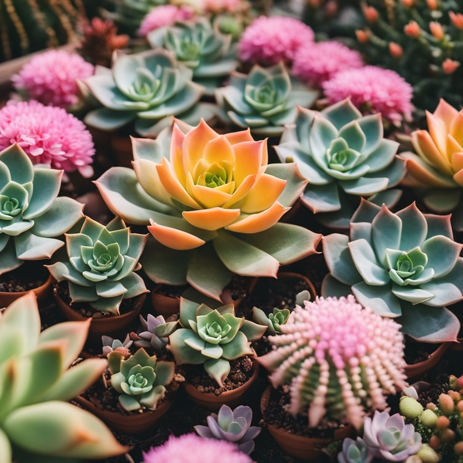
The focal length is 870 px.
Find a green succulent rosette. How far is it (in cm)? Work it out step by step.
Pixel: (401, 269)
Opposite edges: (333, 234), (458, 301)
Apparent size = √((458 − 333)² + (301 − 234)²) = 142 px
Physical size ≈ 9.4 cm
Depth = focal length × physical size ÷ apparent size = 870 × 9.4 ÷ 142 = 57.6 cm
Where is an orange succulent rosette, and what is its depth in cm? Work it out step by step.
Pixel: (210, 206)
Opposite edges: (108, 171), (315, 244)
Apparent size = √((315 − 108)² + (244 − 171)²) = 219 px
Physical size ≈ 14.8 cm
Depth = focal length × physical size ÷ apparent size = 870 × 14.8 ÷ 219 = 58.8 cm
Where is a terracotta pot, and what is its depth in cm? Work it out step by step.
Pixel: (127, 419)
Opposite edges: (74, 399), (159, 419)
Apparent size = √((159 − 74)² + (419 − 399)²) = 87 px
Physical size ≈ 5.4 cm
Depth = focal length × physical size ÷ apparent size = 870 × 5.4 ÷ 87 = 54.0 cm
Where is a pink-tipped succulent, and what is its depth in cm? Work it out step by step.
Pixel: (336, 360)
Opposite edges: (260, 356), (405, 363)
Apparent size = √((405 − 260)² + (363 − 356)²) = 145 px
Physical size ≈ 8.4 cm
Depth = focal length × physical size ÷ apparent size = 870 × 8.4 ÷ 145 = 50.4 cm
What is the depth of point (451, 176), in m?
0.627
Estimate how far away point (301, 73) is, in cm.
71.8
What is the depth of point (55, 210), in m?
0.602
